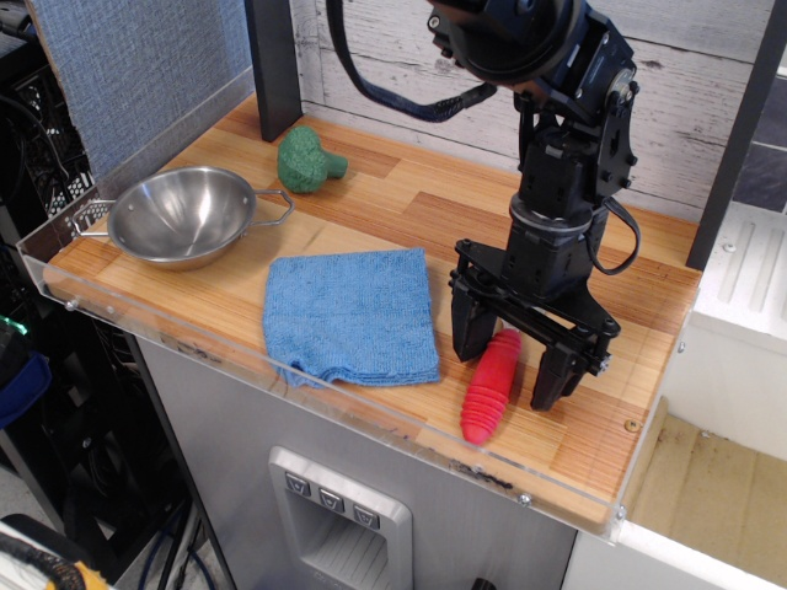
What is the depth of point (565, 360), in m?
0.373
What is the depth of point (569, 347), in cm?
37.2
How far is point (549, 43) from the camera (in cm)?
25.4
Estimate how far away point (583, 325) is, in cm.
36.5
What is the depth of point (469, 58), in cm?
27.3
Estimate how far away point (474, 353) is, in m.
0.439
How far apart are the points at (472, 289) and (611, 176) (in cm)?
10.0
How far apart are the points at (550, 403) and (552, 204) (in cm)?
10.9
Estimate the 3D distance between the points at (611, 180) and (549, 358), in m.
0.094
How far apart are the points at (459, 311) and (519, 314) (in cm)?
3.6
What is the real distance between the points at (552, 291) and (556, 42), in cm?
14.9
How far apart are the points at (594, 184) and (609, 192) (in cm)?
1.8
